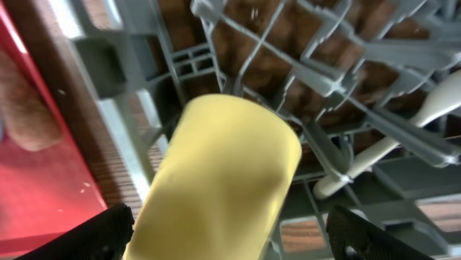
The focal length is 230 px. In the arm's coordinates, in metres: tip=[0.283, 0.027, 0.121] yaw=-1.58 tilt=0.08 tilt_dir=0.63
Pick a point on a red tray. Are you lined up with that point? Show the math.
Red tray: at (52, 199)
Going straight down, the gripper lands at: (227, 212)
Offset right in the picture ~ -0.212 m
Offset up in the picture ~ -0.108 m (measured parallel to the ground, though from here the point appears above the landing spot)
Picture right, in the arm's axes = (cos(yaw), sin(yaw)) = (cos(-1.58), sin(-1.58)) = (-0.009, -1.000)
Picture up, in the arm's axes = (-sin(yaw), cos(yaw)) = (1.000, -0.009)
Move = offset right * picture right + offset up * picture up = -0.212 * (-0.009, -1.000) + (-0.108) * (1.000, -0.009) = (-0.106, 0.213) m
Target = tip + move = (0.283, 0.027) + (-0.106, 0.213) = (0.177, 0.240) m
Distance to move = sqrt((-0.106)**2 + 0.213**2) = 0.238 m
Lined up (within 0.02 m)? 0.238 >= 0.02, so no
